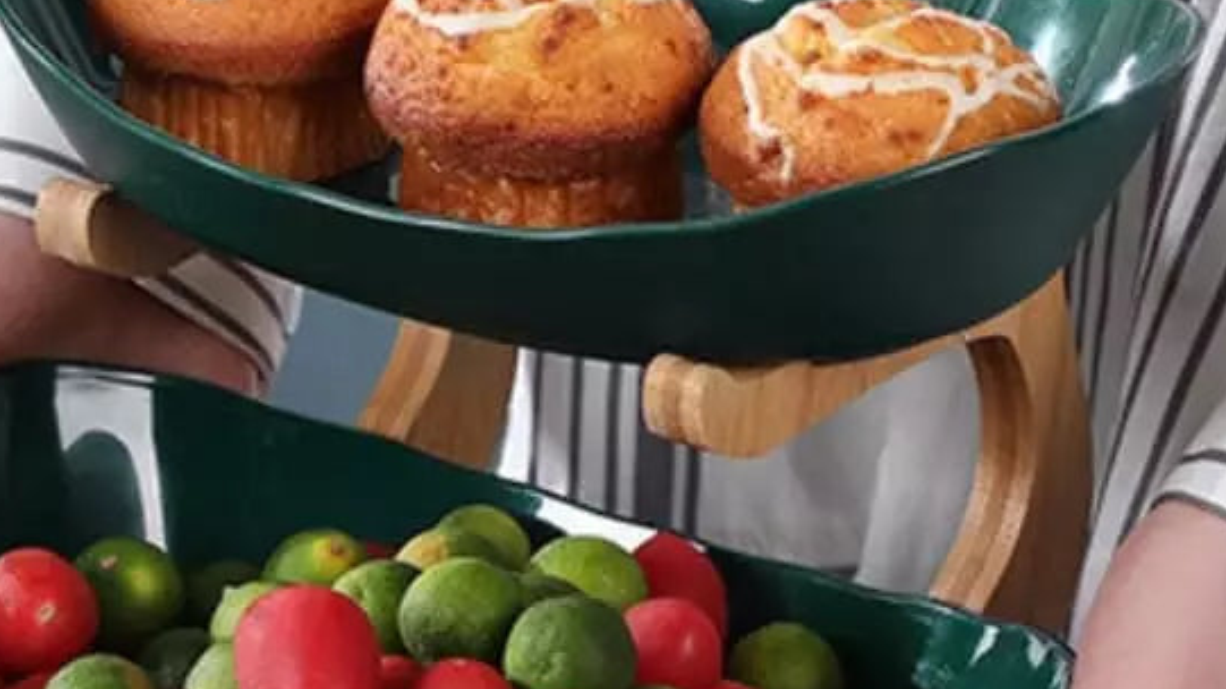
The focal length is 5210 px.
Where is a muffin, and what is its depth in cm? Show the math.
Pixel: (862, 94)
Edge pixels: (699, 125), (1039, 66)
Size in pixels = √((1039 − 699)² + (125 − 66)²) = 345 px
Physical size ≈ 7.5 cm
Distance from the camera = focal length × physical size ÷ size in pixels = 5210 × 7.5 ÷ 345 = 113.3 cm
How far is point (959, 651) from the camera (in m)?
1.188
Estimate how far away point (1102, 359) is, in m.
1.407
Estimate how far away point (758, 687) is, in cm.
119.7
